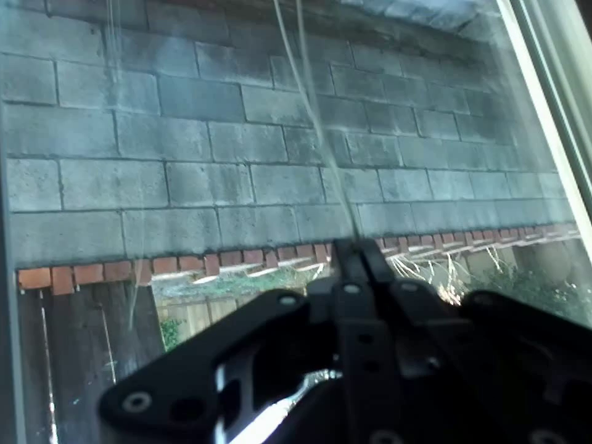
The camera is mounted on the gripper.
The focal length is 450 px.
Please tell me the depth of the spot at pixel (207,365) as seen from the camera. 9.5 centimetres
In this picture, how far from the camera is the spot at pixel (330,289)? 13.1 centimetres
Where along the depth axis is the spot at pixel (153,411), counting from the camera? 8.2 centimetres
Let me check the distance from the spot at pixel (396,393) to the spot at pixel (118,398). 5.2 centimetres
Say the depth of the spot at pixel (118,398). 8.5 centimetres
